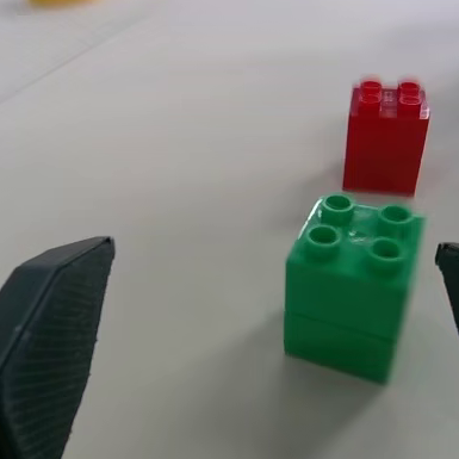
Q: If the green cube at <352, 285> and the red cube at <386, 136> were towed in a line straight toward the camera, would the red cube at <386, 136> be in front?
A: no
Q: Suppose a lens blur is added that grows stronger with distance from the camera. Which of the red cube at <386, 136> or the green cube at <352, 285> would be more blurred?
A: the red cube
